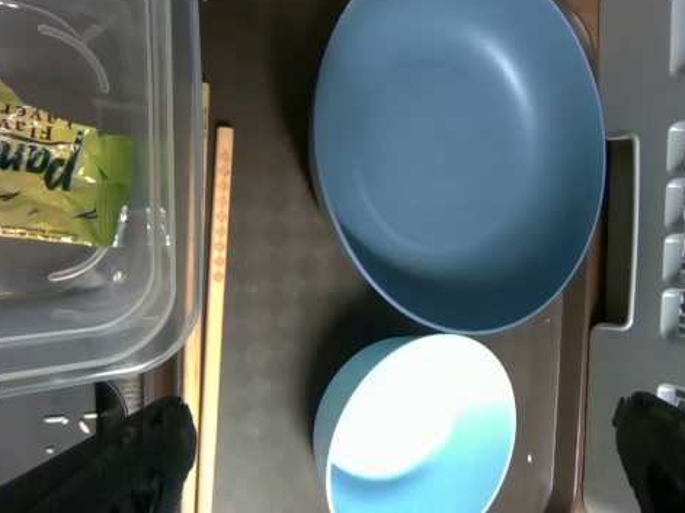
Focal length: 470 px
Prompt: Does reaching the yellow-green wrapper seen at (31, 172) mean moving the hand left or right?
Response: Left.

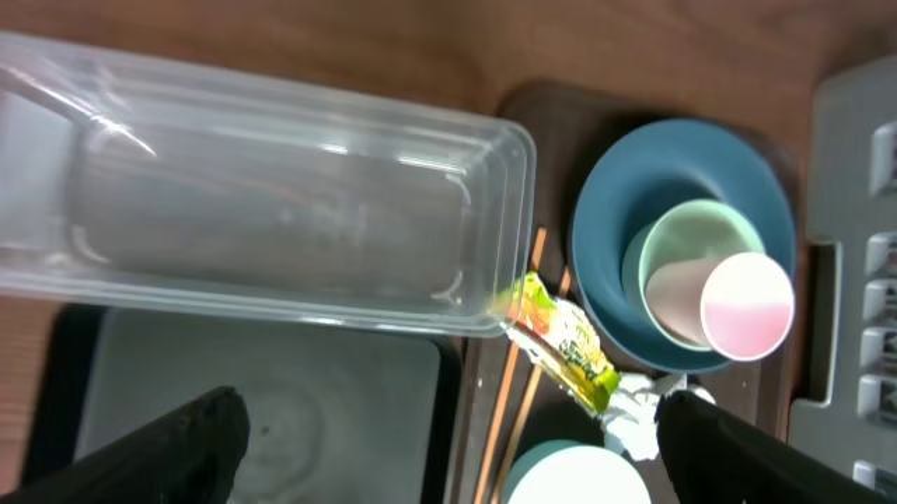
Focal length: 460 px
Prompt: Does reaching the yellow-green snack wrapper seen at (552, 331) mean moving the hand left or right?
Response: Right.

